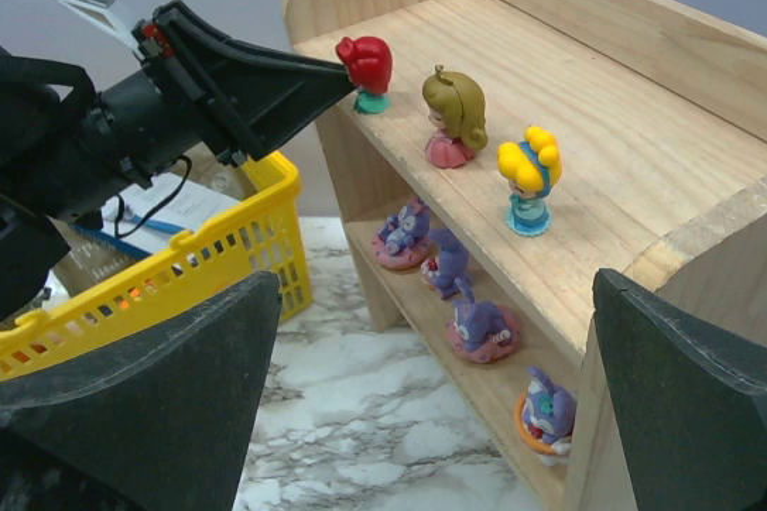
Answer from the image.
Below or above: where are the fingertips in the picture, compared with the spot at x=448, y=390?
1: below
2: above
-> 2
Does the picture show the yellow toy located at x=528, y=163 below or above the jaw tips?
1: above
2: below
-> 1
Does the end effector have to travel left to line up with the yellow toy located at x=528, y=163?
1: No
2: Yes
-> 1
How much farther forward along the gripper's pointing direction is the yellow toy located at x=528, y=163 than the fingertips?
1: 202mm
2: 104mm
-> 2
